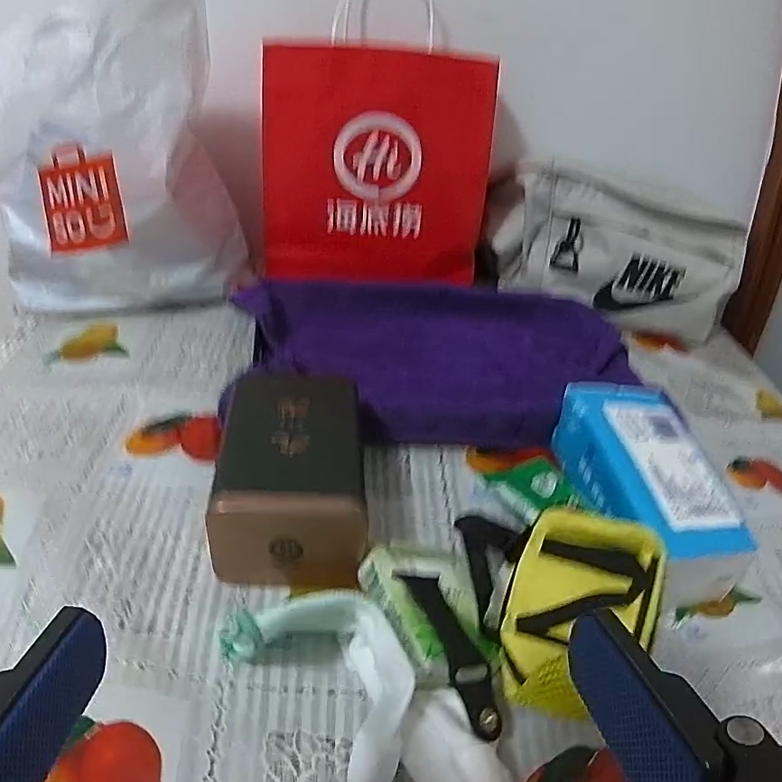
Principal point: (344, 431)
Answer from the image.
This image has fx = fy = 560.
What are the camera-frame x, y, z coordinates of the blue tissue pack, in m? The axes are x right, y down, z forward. (0.196, 0.015, 0.302)
